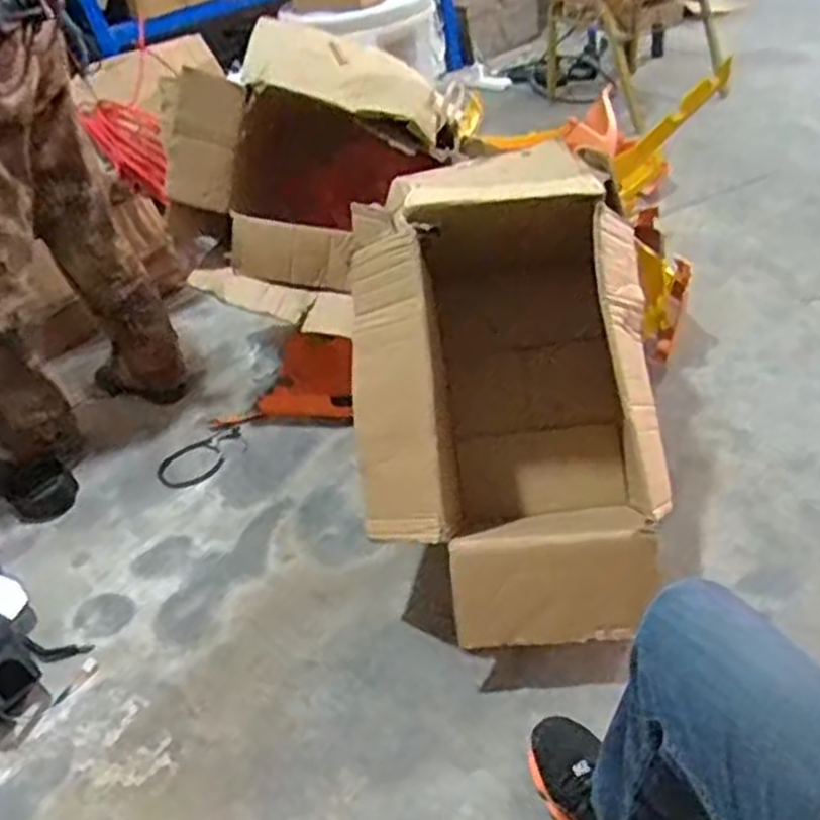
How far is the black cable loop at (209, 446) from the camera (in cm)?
163.5
